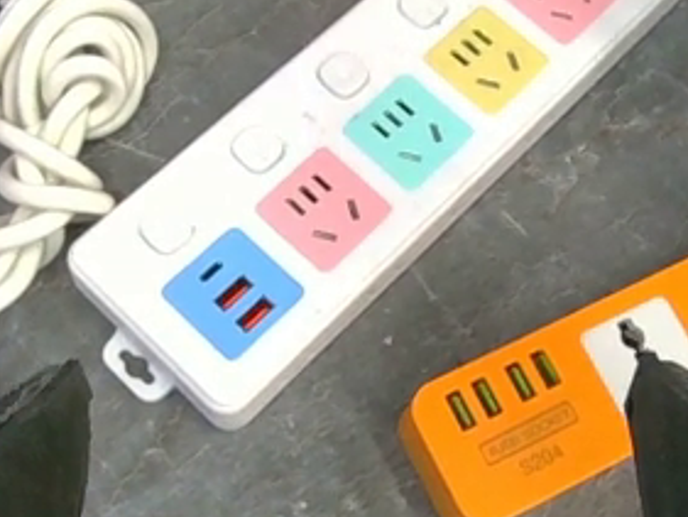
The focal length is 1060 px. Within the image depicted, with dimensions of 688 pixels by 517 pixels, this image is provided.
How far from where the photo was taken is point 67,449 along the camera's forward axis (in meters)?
0.138

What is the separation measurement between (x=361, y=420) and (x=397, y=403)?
14 millimetres

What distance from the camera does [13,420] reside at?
0.119 metres

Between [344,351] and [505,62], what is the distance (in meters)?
0.119

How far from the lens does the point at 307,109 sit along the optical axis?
1.212ft

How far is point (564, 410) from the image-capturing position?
334 mm

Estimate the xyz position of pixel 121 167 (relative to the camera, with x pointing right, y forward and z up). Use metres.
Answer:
(-0.081, 0.390, 0.033)

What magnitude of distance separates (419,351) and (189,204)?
3.70 inches

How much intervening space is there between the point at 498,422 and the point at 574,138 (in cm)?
12.9

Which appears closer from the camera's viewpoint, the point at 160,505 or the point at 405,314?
the point at 160,505

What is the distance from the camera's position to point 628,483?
358 mm

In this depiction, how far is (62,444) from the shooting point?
0.134 meters

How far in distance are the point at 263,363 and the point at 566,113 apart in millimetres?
161

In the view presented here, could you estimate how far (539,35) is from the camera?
15.21 inches

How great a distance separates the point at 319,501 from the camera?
1.150ft

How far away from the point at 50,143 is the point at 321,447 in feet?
0.439

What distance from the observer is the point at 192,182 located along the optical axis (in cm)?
35.7

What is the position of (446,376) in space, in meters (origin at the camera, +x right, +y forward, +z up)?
(0.033, 0.337, -0.037)

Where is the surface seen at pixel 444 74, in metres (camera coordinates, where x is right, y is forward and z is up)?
(0.036, 0.377, 0.065)
